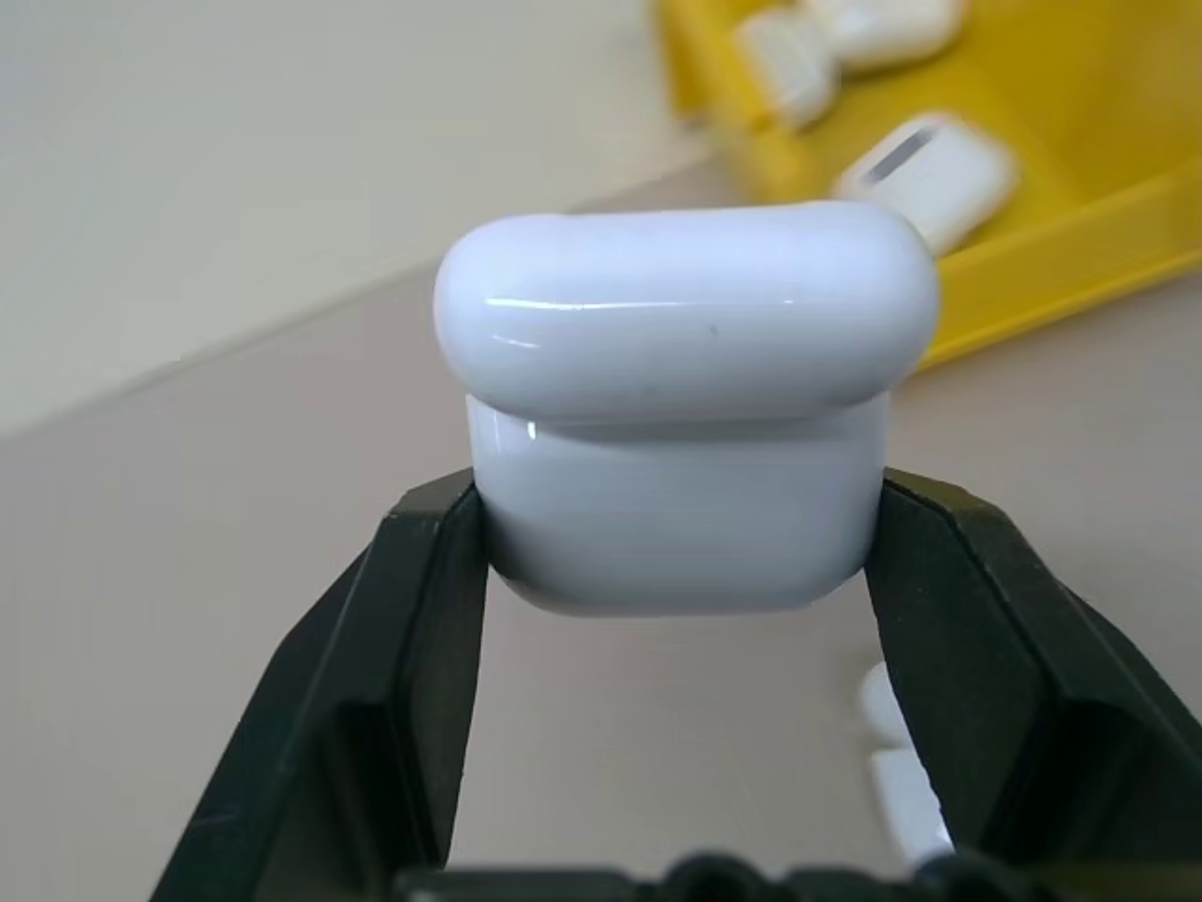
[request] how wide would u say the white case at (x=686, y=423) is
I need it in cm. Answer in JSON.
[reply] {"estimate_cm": 4.6}
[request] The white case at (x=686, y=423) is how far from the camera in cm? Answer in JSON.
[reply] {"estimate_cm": 8.0}
